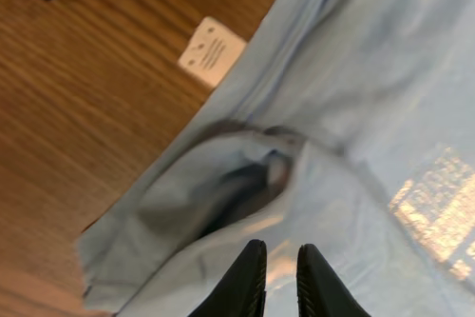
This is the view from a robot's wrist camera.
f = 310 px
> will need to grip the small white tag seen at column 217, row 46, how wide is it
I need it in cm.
2.2 centimeters wide.
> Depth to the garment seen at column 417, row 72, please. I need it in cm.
Roughly 16.0 centimeters.
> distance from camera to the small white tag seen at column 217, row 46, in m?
I'd say 0.146 meters.
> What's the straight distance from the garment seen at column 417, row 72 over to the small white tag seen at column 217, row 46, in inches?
I'd say 4.0 inches.
